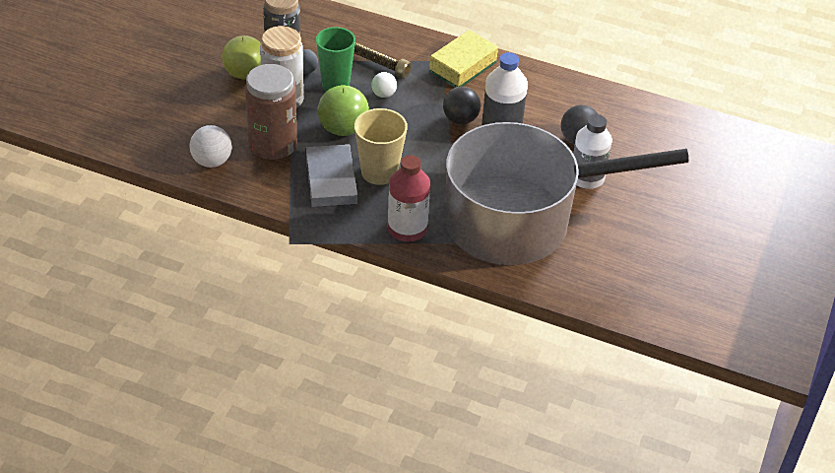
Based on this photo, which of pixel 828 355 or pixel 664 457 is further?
pixel 664 457

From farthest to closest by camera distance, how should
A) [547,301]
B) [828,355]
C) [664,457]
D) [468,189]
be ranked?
[664,457] > [468,189] > [547,301] > [828,355]

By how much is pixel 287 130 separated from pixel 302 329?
813 mm

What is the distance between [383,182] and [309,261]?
34.84 inches

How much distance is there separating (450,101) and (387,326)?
0.79m

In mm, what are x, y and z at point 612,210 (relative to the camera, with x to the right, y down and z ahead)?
(310, -41, 2226)

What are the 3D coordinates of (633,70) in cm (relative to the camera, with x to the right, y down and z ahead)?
(55.5, -42.6, 360.1)

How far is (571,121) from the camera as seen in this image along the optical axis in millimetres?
2286

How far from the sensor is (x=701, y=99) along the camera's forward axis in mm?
3533

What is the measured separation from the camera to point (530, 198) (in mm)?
2231

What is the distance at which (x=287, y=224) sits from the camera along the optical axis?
2.18 meters

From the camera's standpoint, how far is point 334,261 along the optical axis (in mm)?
3098

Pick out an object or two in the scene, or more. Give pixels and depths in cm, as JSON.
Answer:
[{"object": "ball", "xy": [462, 105], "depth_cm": 230.6}, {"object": "sponge", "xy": [463, 59], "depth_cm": 241.3}]

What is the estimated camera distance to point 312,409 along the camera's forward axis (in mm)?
2817

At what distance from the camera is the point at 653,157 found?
83.28 inches

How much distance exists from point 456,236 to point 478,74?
0.41 m

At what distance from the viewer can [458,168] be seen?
219.9 cm

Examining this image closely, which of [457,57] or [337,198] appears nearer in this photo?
[337,198]
